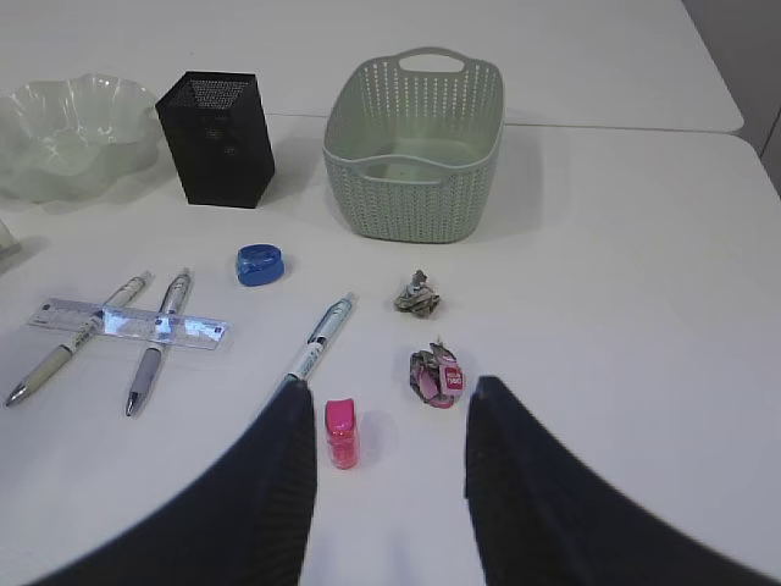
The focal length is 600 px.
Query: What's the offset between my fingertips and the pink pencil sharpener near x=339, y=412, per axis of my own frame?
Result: 2.6 cm to the left, 16.5 cm down and 20.8 cm forward in the hand's frame.
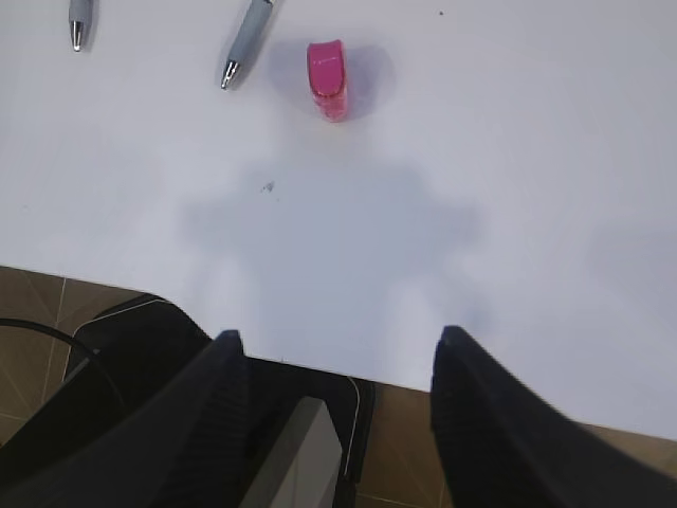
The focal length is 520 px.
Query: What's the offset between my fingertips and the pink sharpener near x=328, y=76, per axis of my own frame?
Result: 0.0 cm to the left, 3.7 cm up and 17.3 cm forward in the hand's frame.
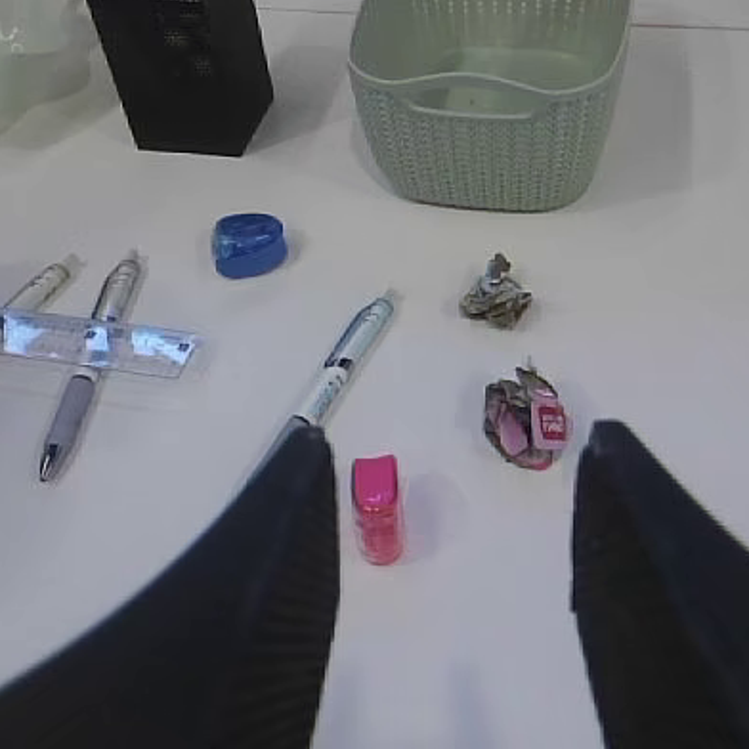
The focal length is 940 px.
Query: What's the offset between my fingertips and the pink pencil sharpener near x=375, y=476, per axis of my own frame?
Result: 2.6 cm to the left, 16.4 cm down and 20.8 cm forward in the hand's frame.
